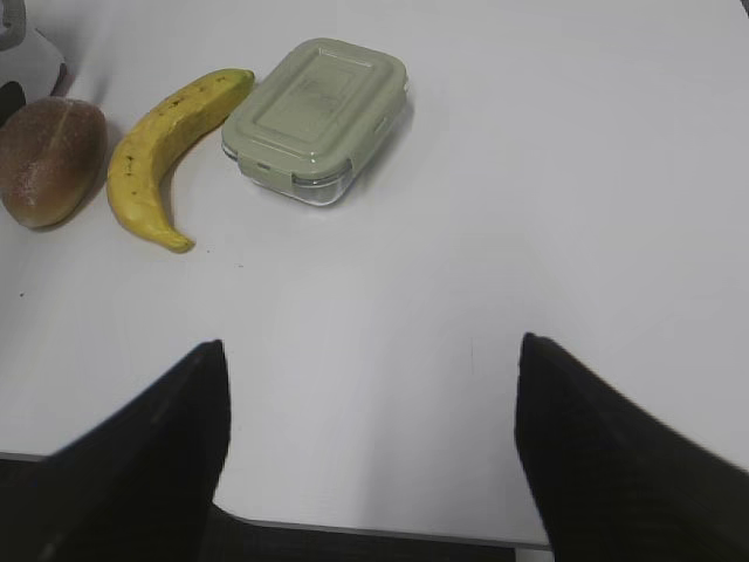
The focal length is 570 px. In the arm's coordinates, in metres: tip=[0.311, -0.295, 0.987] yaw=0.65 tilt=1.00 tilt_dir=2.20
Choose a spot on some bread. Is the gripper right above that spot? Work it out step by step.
Bread: pixel (49, 158)
Going straight down, the gripper lands at: (351, 536)
Gap right in the image ≈ -0.218 m
Gap up in the image ≈ 0.246 m
Image right, in the arm's axes = (cos(yaw), sin(yaw)) = (cos(0.65), sin(0.65)) = (0.796, 0.605)
Image up, in the arm's axes = (-sin(yaw), cos(yaw)) = (-0.605, 0.796)
Move = gap right × image right + gap up × image up = -0.218 × (0.796, 0.605) + 0.246 × (-0.605, 0.796) = (-0.322, 0.064) m
New position = tip + move = (0.311, -0.295) + (-0.322, 0.064) = (-0.011, -0.231) m
Length of the move = √((-0.322)² + 0.064²) = 0.328 m
Lined up (within 0.02 m)? 0.328 ≥ 0.02, so no
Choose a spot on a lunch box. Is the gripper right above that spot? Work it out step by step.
Lunch box: pixel (320, 114)
Going straight down, the gripper lands at: (351, 536)
Gap right in the image ≈ -0.026 m
Gap up in the image ≈ 0.272 m
Image right, in the arm's axes = (cos(yaw), sin(yaw)) = (cos(0.65), sin(0.65)) = (0.796, 0.605)
Image up, in the arm's axes = (-sin(yaw), cos(yaw)) = (-0.605, 0.796)
Move = gap right × image right + gap up × image up = -0.026 × (0.796, 0.605) + 0.272 × (-0.605, 0.796) = (-0.185, 0.201) m
New position = tip + move = (0.311, -0.295) + (-0.185, 0.201) = (0.126, -0.094) m
Length of the move = √((-0.185)² + 0.201²) = 0.273 m
Lined up (within 0.02 m)? 0.273 ≥ 0.02, so no
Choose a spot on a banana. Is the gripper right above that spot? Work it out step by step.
Banana: pixel (164, 148)
Going straight down, the gripper lands at: (351, 536)
Gap right in the image ≈ -0.149 m
Gap up in the image ≈ 0.279 m
Image right, in the arm's axes = (cos(yaw), sin(yaw)) = (cos(0.65), sin(0.65)) = (0.796, 0.605)
Image up, in the arm's axes = (-sin(yaw), cos(yaw)) = (-0.605, 0.796)
Move = gap right × image right + gap up × image up = -0.149 × (0.796, 0.605) + 0.279 × (-0.605, 0.796) = (-0.287, 0.132) m
New position = tip + move = (0.311, -0.295) + (-0.287, 0.132) = (0.024, -0.163) m
Length of the move = √((-0.287)² + 0.132²) = 0.316 m
Lined up (within 0.02 m)? 0.316 ≥ 0.02, so no
